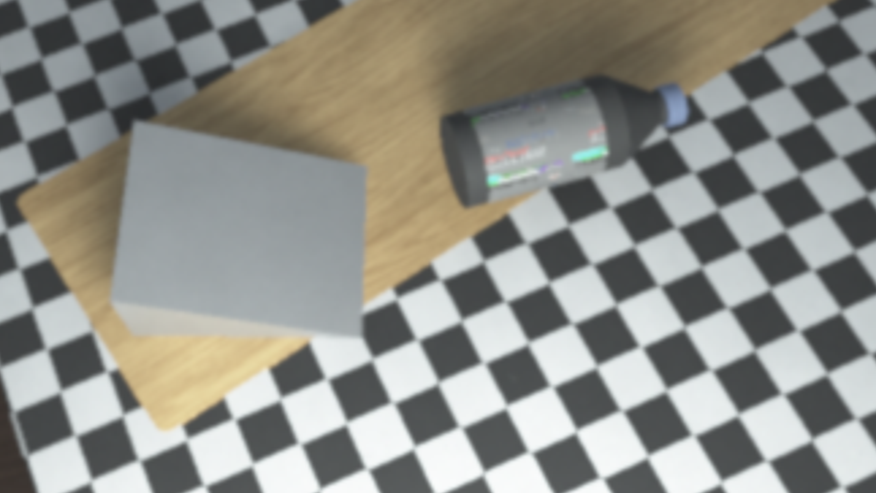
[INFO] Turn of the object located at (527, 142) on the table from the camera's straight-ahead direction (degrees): 69
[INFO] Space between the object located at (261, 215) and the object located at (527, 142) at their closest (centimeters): 5.7
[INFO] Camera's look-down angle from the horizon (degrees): 65
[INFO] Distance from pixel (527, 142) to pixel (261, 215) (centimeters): 19.0
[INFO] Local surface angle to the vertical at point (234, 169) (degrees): 69
